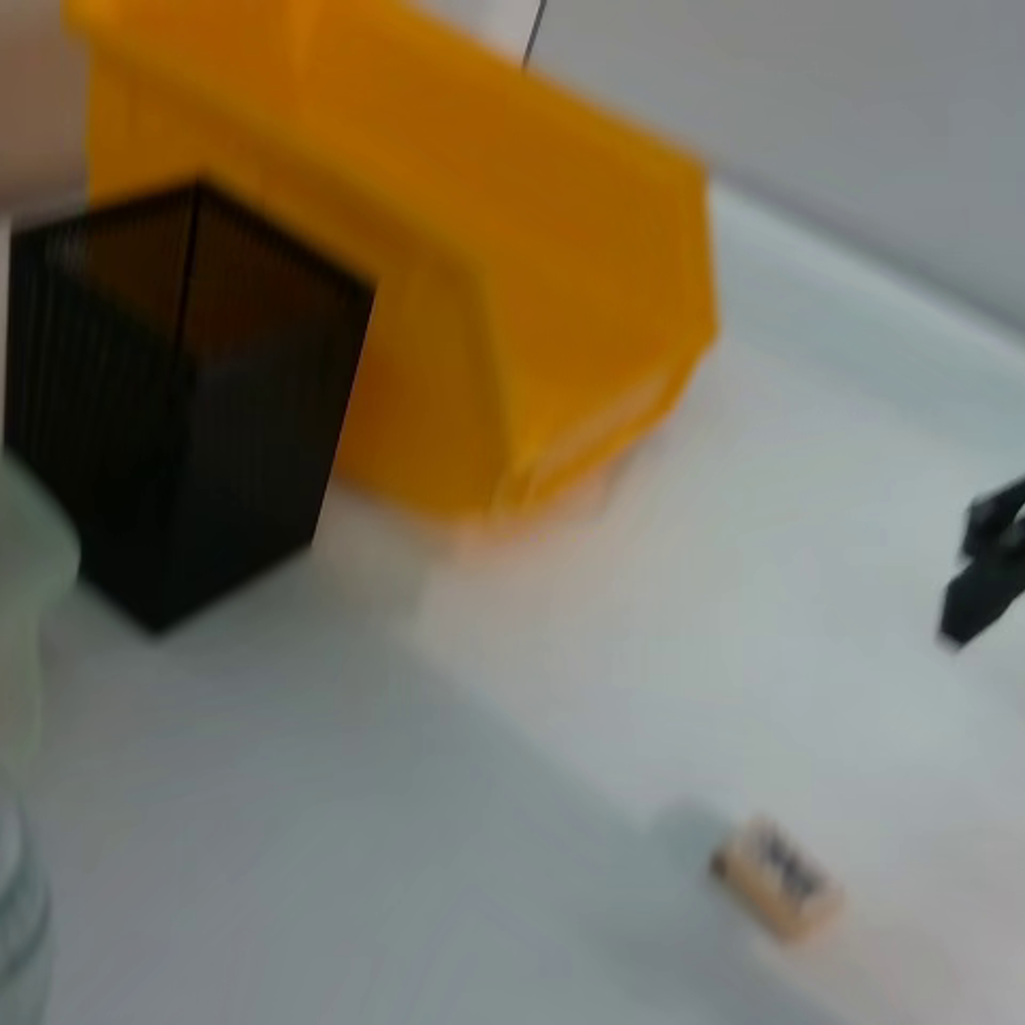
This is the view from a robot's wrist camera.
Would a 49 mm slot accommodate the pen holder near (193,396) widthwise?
No
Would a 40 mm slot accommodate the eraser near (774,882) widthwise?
Yes
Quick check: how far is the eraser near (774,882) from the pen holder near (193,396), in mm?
202 mm or so.
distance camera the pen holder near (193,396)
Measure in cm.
Roughly 33.2 cm from the viewpoint.
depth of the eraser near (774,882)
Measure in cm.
Somewhere near 35.4 cm.
